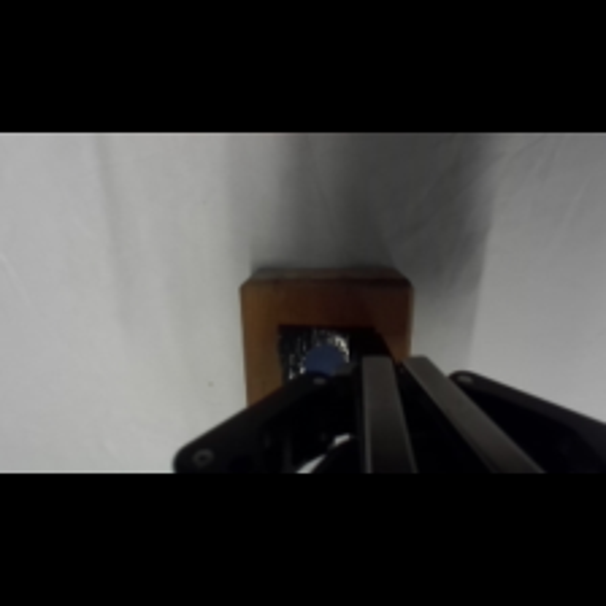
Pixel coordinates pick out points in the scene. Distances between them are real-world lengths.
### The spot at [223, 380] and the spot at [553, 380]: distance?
Approximately 21 centimeters.

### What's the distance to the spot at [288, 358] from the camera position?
Somewhere near 17 centimeters.

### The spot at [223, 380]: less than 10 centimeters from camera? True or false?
False.

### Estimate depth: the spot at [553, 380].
It's roughly 21 centimeters from the lens.

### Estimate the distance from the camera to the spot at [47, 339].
I'd say 22 centimeters.

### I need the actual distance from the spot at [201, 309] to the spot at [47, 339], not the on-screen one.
Straight line: 11 centimeters.

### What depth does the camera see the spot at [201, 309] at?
Roughly 21 centimeters.

